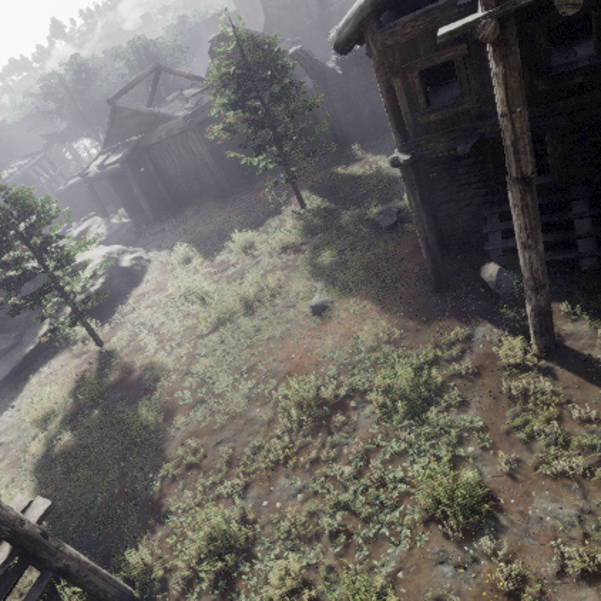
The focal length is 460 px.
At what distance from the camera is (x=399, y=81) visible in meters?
10.3

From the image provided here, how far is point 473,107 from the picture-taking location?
10202mm

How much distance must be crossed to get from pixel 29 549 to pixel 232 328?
360 inches

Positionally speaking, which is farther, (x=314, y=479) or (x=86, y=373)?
(x=86, y=373)

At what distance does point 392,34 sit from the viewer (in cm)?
958

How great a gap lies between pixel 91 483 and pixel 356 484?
7433mm

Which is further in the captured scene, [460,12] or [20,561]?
[20,561]

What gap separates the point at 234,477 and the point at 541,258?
815 cm

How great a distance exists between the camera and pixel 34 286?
2123cm

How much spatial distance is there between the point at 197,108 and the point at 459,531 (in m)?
25.1

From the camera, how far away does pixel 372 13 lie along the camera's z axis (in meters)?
9.40

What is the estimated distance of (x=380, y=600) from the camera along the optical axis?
7.86 m

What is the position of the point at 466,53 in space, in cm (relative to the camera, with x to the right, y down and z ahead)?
(341, -515, 947)

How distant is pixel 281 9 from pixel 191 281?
34532 millimetres

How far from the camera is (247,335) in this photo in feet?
50.8

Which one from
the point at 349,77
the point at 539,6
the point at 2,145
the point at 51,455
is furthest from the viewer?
the point at 2,145

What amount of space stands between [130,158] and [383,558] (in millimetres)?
28204

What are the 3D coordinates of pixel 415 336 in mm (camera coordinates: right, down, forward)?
(2998, 915, 12743)

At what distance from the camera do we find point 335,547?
8999 mm

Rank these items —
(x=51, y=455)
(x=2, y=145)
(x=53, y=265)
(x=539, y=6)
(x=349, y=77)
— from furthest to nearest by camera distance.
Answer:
(x=2, y=145), (x=349, y=77), (x=53, y=265), (x=51, y=455), (x=539, y=6)

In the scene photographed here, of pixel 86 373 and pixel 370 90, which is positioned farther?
pixel 370 90

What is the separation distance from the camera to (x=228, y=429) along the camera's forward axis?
12.4 metres

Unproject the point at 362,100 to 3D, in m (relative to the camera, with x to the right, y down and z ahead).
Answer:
(3.46, -11.46, 25.60)
